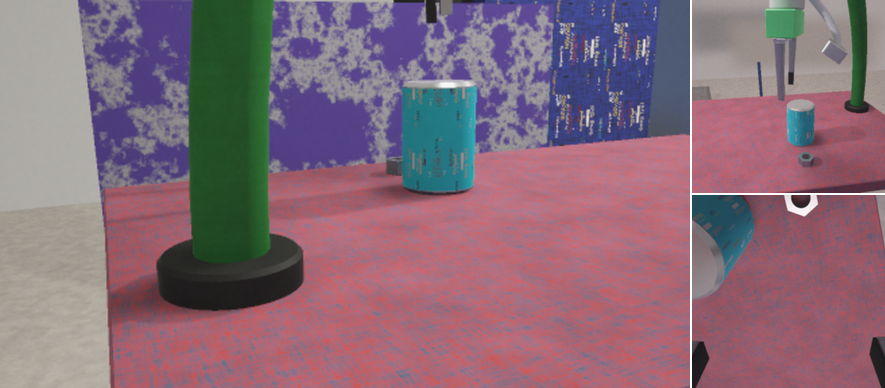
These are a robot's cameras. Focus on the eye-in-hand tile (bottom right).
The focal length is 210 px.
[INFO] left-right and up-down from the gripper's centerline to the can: left: 6.8 centimeters / up: 3.3 centimeters
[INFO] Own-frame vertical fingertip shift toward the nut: up
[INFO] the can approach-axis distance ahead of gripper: 6.7 centimeters
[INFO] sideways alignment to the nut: right: 0.7 centimeters
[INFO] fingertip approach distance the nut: 15.8 centimeters
